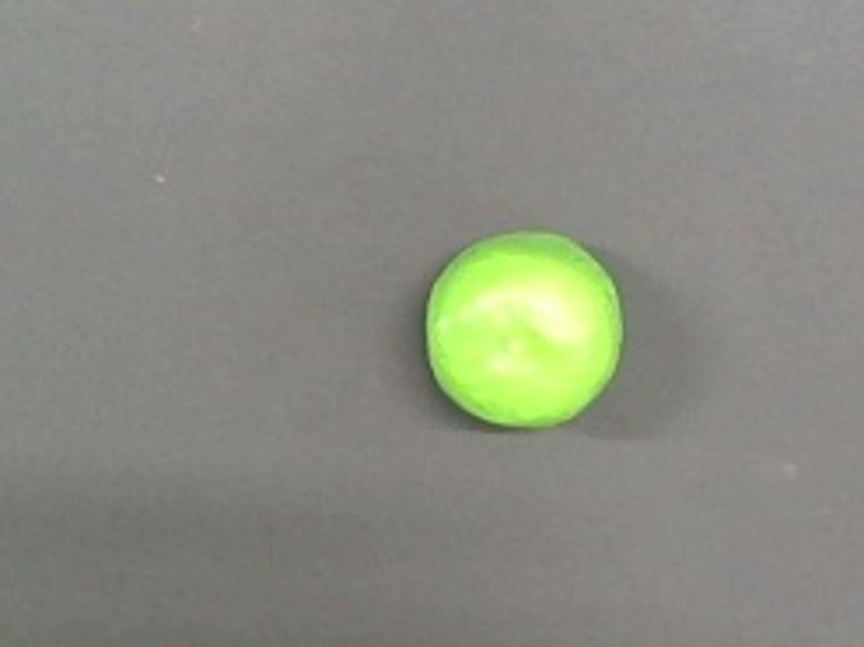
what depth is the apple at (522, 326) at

About 51.3 centimeters

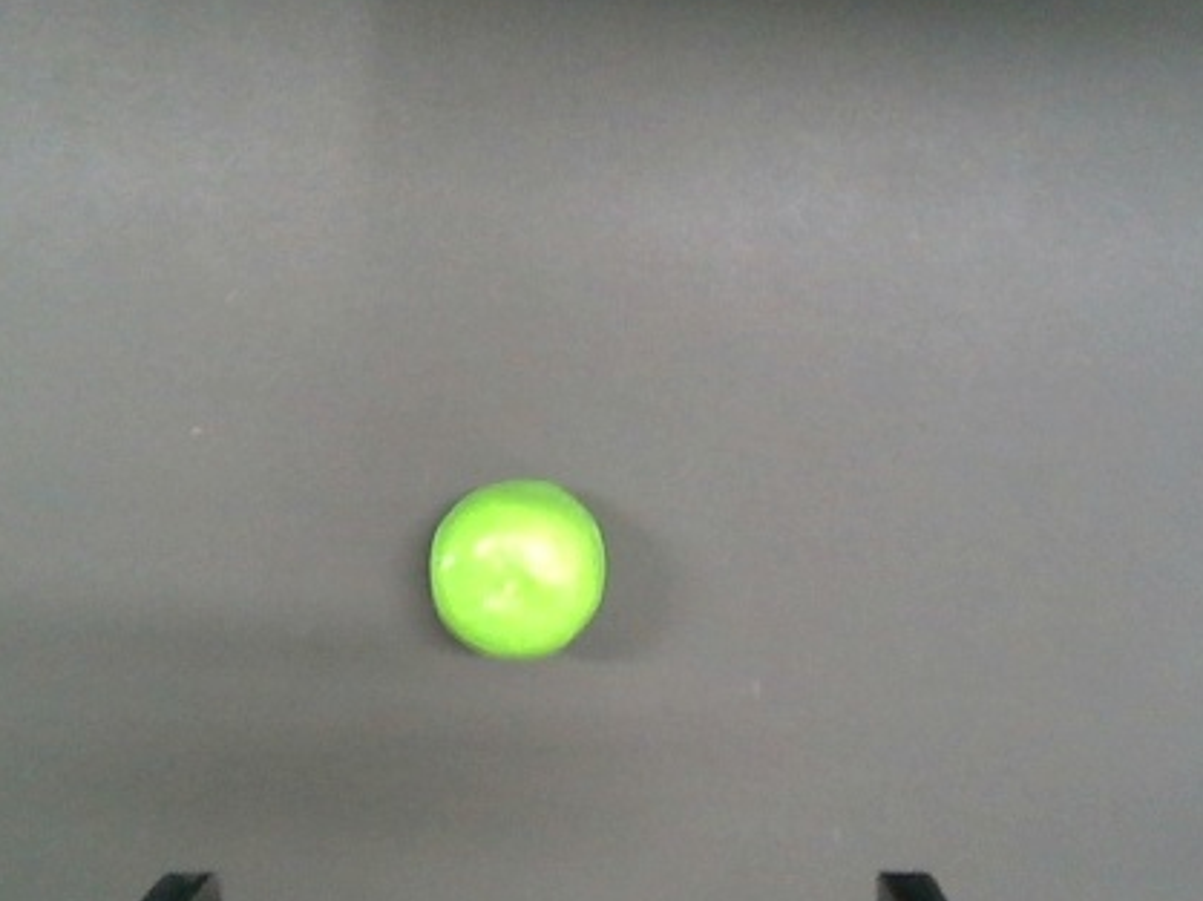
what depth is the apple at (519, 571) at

About 46.7 centimeters

